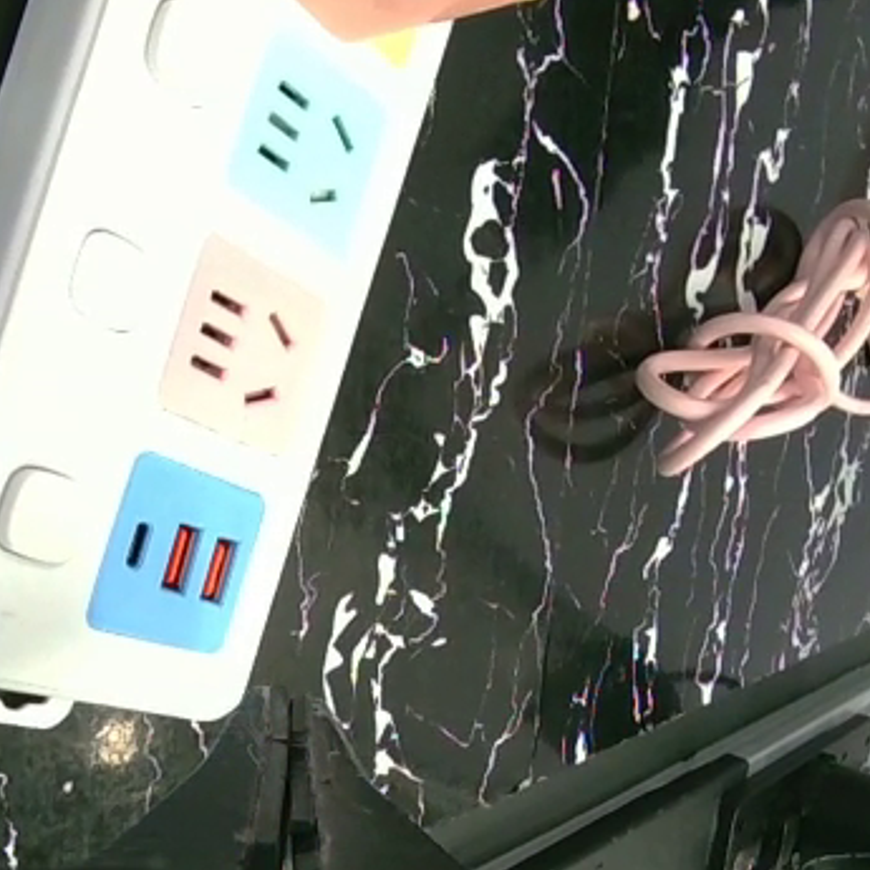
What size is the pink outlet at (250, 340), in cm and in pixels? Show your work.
Physical size ≈ 3.3 cm
Edges: (217, 431), (275, 272)
Size in the image = √((275 - 217)² + (431 - 272)²) = 169 px
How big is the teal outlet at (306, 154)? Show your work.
Physical size ≈ 3.2 cm
Edges: (284, 221), (336, 66)
Size in the image = √((336 - 284)² + (221 - 66)²) = 163 px
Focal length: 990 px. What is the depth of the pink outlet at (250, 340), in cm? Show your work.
Distance = focal length · physical size / size in the image = 990 · 3.3 / 169 = 19.3 cm
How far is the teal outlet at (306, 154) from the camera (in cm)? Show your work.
Distance = focal length · physical size / size in the image = 990 · 3.2 / 163 = 19.4 cm
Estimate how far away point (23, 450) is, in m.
0.162
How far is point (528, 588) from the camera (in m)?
0.328
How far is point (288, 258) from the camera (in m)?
0.191
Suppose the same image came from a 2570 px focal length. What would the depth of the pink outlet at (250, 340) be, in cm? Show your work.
Distance = focal length · physical size / size in the image = 2570 · 3.3 / 169 = 50.2 cm
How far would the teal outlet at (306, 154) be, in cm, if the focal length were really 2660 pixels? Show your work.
Distance = focal length · physical size / size in the image = 2660 · 3.2 / 163 = 52.2 cm
